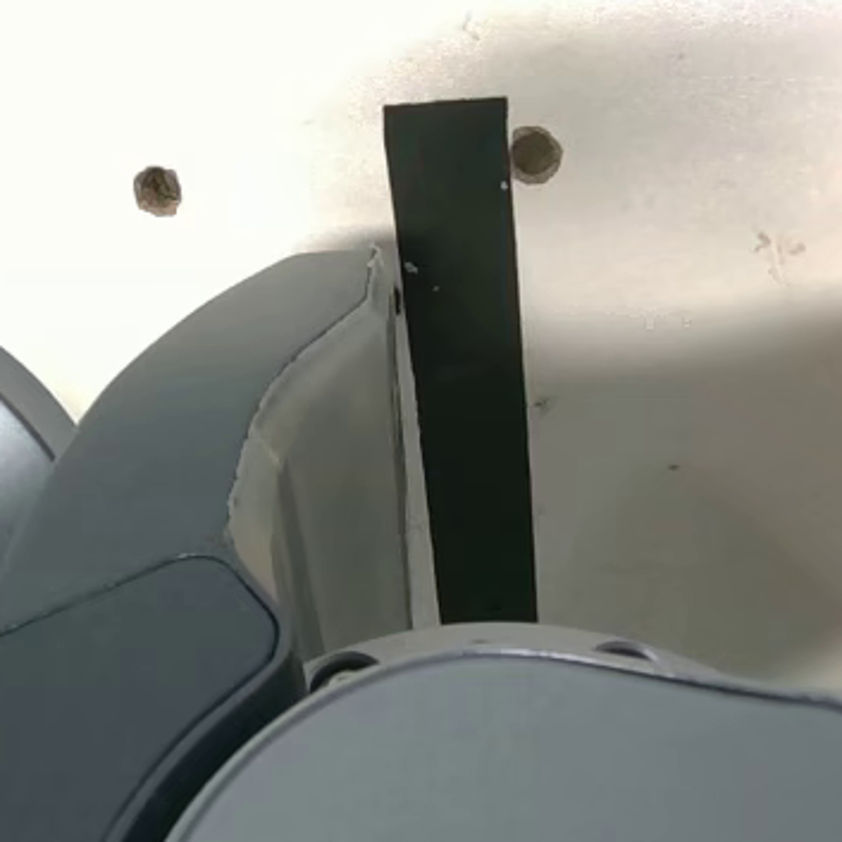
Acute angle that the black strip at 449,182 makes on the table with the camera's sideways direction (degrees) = 84
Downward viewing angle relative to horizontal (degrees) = 61
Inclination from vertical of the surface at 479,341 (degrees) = 90
